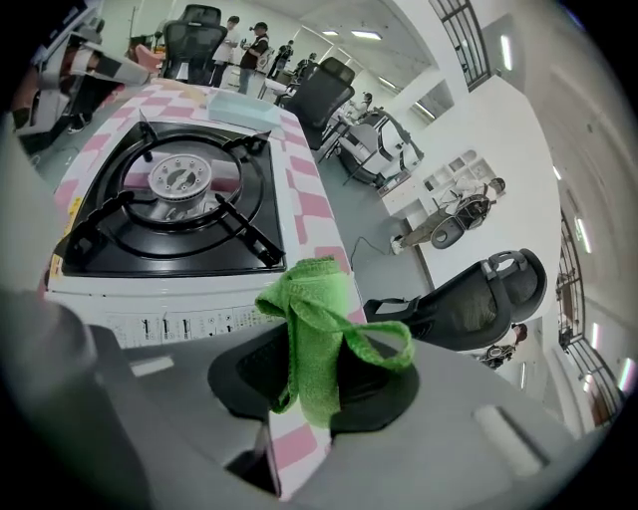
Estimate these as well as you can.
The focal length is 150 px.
Relative to the camera, is the cloth at (313, 309) nearer than the spot at pixel (271, 272)? Format: JSON
Answer: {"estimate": true}
Where along the depth axis is the spot at pixel (225, 252), counting from the camera, in centimeters? Format: JSON
Answer: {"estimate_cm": 11.7}
Between the cloth at (313, 309) and the spot at pixel (341, 347), what's the distance, in centimeters? Format: JSON
Answer: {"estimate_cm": 2.9}
Give the depth of the spot at pixel (225, 137) relative to the camera. (in centimeters) Format: JSON
Answer: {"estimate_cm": 16.1}
Check which of the spot at pixel (362, 138) and the spot at pixel (302, 170) is farther from the camera. Format: JSON
Answer: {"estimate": "spot at pixel (362, 138)"}
